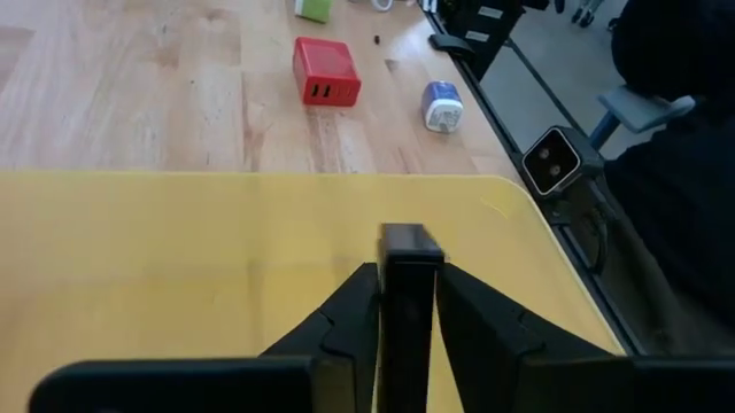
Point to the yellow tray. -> <172, 252>
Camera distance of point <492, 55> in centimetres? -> 68.5
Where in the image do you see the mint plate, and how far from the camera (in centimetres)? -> no mint plate in view
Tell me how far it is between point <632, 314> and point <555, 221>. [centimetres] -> 8.5
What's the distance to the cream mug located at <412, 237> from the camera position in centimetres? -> no cream mug visible
